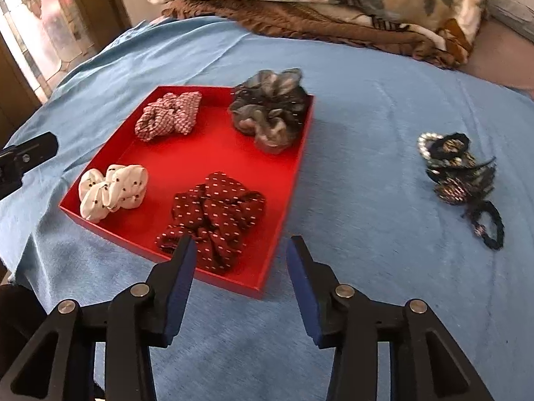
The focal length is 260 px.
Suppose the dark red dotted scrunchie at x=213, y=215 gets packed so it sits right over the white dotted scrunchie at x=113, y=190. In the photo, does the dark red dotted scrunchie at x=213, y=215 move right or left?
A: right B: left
B: left
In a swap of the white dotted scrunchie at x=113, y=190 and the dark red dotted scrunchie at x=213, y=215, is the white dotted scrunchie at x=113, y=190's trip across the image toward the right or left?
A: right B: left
A: right
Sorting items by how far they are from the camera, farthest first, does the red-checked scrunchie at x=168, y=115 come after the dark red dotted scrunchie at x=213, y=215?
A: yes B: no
B: no
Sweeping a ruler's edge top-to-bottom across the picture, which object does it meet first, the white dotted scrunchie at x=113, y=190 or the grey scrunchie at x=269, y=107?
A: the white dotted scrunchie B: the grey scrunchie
B: the grey scrunchie
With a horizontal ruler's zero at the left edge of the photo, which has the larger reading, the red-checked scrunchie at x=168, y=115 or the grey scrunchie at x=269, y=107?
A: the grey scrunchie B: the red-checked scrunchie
A: the grey scrunchie
